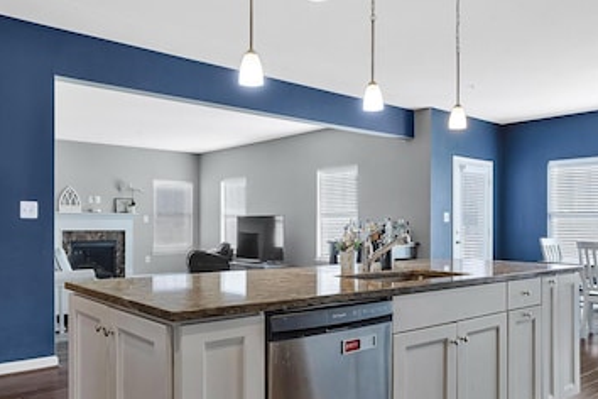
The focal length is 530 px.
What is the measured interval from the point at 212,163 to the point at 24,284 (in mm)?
6835

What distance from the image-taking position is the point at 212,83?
5.04 meters

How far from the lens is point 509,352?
2.64 metres

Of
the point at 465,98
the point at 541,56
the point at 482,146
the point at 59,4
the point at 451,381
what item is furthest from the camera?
the point at 482,146

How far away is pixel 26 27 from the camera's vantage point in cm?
406

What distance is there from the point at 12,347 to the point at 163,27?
2626mm

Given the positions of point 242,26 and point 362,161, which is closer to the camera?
point 242,26

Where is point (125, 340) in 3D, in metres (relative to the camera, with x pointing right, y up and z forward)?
(-0.58, -0.48, 1.78)

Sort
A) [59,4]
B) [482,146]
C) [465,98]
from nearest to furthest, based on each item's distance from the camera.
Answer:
[59,4] < [465,98] < [482,146]

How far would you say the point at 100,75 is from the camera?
437 cm

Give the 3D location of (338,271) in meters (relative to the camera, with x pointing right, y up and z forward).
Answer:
(0.22, -0.39, 2.85)

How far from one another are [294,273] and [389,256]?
0.57 m

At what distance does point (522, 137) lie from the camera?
307 inches

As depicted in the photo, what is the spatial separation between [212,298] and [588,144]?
6.74 meters

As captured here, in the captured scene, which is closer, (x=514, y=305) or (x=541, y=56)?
(x=514, y=305)

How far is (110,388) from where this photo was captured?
1.86 meters

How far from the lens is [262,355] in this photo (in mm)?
1709

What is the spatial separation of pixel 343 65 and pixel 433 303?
11.1 feet

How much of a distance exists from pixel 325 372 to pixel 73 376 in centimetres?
110

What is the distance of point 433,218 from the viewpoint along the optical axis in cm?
679

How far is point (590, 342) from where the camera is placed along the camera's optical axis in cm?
507

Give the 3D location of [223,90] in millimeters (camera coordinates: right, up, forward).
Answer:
(-708, 1024, 5123)

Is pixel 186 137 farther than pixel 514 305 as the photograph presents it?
Yes
